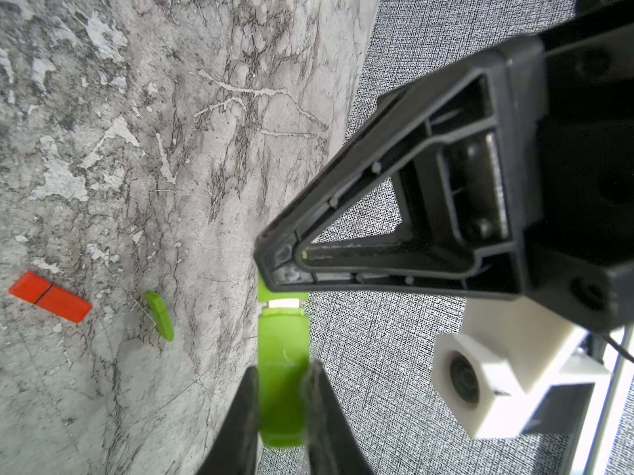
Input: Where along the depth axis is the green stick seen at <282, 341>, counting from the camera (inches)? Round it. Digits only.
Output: 3
